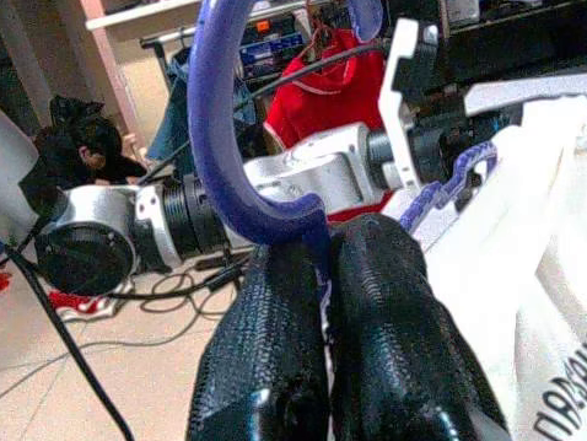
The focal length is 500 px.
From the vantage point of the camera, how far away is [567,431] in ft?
0.823

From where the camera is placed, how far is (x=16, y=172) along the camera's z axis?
1.025ft

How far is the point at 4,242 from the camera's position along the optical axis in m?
0.328

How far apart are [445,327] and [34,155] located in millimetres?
333

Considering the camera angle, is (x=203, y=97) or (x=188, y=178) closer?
(x=203, y=97)

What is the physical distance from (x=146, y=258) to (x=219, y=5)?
311mm

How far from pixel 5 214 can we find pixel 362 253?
0.305 meters

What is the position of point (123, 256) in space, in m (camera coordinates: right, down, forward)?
(-0.117, 0.024, 0.341)

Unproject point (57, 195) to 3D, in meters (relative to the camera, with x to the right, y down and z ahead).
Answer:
(-0.164, -0.017, 0.339)

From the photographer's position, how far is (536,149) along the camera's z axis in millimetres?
289

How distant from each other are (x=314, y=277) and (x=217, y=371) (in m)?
0.023

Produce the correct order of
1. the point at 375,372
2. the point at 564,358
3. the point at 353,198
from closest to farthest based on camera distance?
the point at 375,372, the point at 564,358, the point at 353,198

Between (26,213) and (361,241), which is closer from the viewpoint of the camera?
(361,241)

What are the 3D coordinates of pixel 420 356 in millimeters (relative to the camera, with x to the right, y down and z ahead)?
(15, 16, 61)

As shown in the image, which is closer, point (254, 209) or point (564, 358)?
point (254, 209)

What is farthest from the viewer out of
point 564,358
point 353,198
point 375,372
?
point 353,198

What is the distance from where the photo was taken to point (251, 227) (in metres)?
0.076

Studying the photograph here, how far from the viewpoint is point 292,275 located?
74 mm

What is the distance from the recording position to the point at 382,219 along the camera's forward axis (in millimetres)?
91

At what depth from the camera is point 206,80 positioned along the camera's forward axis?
0.066 meters

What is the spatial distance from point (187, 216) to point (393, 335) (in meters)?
0.299

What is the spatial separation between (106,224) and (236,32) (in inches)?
11.49

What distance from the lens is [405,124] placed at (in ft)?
1.084
